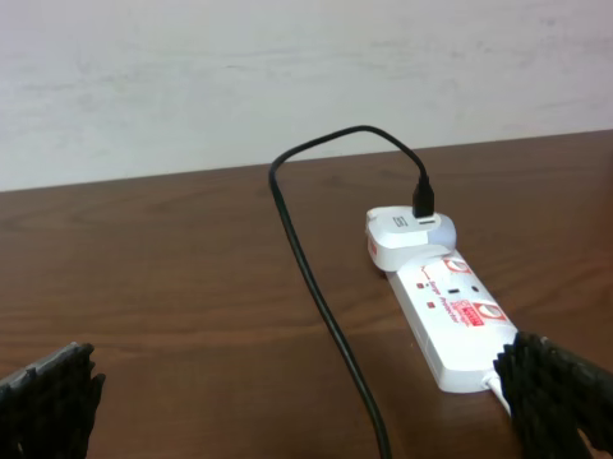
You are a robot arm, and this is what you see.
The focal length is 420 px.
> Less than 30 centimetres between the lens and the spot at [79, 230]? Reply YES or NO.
NO
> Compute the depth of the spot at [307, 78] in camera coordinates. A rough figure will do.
56 centimetres
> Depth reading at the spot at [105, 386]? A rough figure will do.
29 centimetres
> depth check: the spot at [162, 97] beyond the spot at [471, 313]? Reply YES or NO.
YES
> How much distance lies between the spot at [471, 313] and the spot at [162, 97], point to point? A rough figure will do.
47 centimetres
